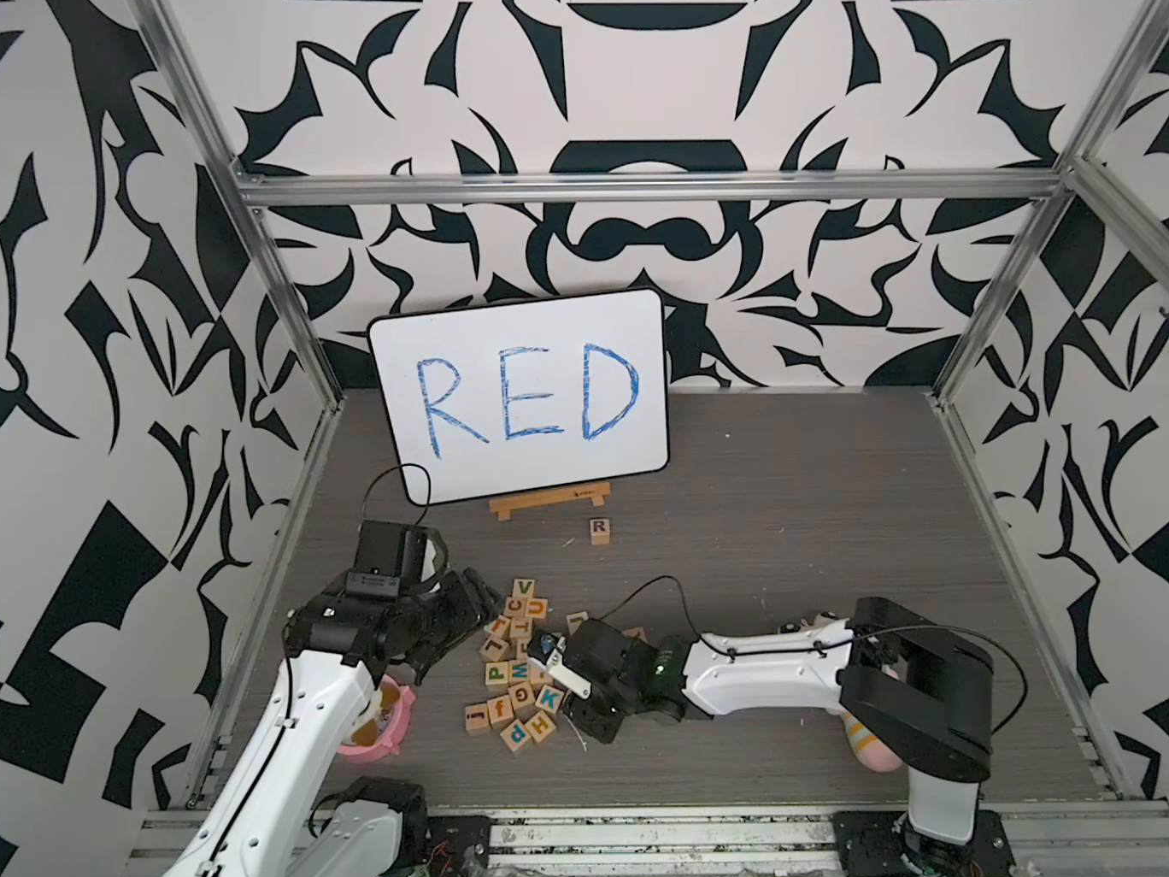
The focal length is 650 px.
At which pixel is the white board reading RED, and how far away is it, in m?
(505, 399), 0.953 m
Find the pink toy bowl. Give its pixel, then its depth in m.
(378, 729), 0.800 m
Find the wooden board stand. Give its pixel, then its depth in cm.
(503, 506), 101.5 cm
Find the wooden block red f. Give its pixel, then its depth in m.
(500, 709), 0.836 m
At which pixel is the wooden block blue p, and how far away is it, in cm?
(514, 735), 81.6 cm
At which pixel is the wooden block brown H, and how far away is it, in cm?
(539, 726), 81.9 cm
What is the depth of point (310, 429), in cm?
123.2
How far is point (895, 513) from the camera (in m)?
1.08
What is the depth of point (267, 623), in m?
0.97
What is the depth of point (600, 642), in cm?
67.9
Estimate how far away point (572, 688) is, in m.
0.77
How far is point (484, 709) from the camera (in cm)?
83.2
